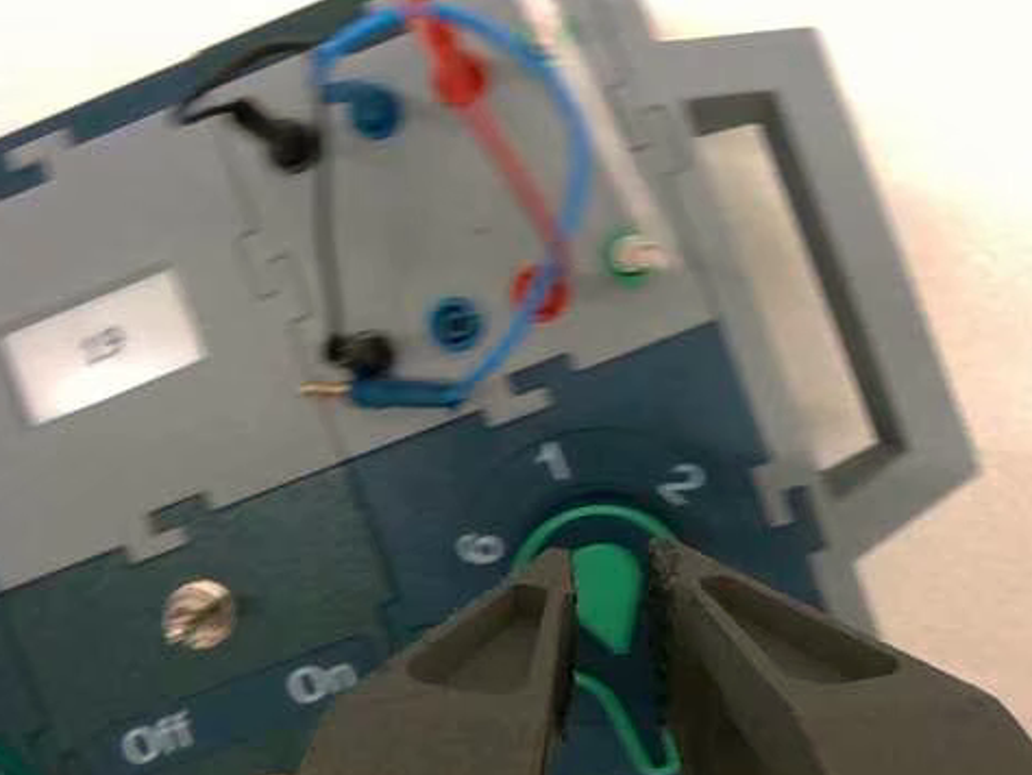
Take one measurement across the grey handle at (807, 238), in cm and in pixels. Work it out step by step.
True size ≈ 12.3 cm
Opposite edges: (733, 37), (911, 517)
Size in pixels = √((911 - 733)² + (517 - 37)²) = 512 px
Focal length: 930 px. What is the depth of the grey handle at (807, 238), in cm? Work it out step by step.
Distance from the camera = focal length × true size / size in pixels = 930 × 12.3 / 512 = 22.3 cm
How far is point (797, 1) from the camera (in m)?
0.302
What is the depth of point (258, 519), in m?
0.231
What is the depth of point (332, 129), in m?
0.227
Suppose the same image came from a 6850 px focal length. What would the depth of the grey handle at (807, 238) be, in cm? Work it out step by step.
Distance from the camera = focal length × true size / size in pixels = 6850 × 12.3 / 512 = 164.6 cm
